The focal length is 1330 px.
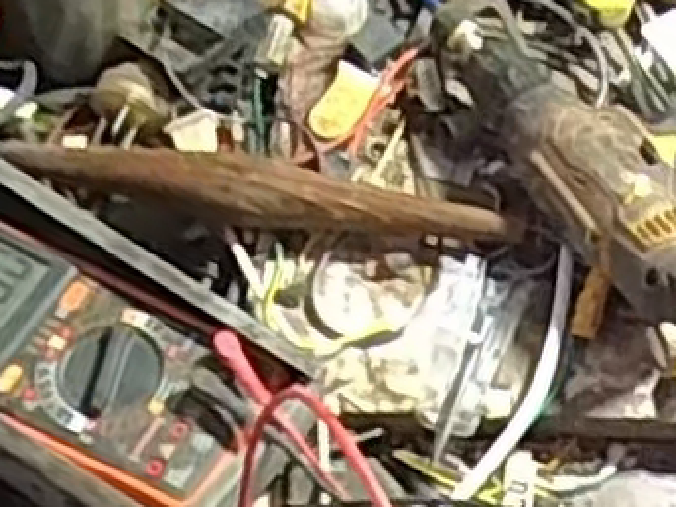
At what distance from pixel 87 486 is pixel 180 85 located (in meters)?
0.256

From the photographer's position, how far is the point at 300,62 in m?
0.752

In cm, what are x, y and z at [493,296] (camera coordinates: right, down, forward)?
(7.5, 2.1, 63.8)

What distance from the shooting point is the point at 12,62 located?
29.79 inches

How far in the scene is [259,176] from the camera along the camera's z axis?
0.658 metres

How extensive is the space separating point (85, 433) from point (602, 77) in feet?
1.087

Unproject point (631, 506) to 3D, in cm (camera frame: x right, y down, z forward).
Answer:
(13.8, 11.9, 61.7)

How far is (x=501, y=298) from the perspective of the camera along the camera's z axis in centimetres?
63.9

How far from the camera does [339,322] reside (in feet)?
2.147

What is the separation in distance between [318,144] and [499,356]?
0.155m

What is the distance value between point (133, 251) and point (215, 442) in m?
0.097

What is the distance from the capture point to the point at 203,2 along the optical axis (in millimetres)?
744

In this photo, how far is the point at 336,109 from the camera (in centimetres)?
71.2

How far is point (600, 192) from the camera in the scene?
590 mm

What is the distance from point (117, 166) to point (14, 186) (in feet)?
0.199

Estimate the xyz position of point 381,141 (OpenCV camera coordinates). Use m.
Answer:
(0.023, -0.060, 0.711)

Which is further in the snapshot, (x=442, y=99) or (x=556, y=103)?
(x=442, y=99)

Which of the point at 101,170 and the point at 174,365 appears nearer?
the point at 174,365

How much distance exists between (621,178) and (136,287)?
223 mm

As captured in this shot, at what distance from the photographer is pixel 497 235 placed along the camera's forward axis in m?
0.641
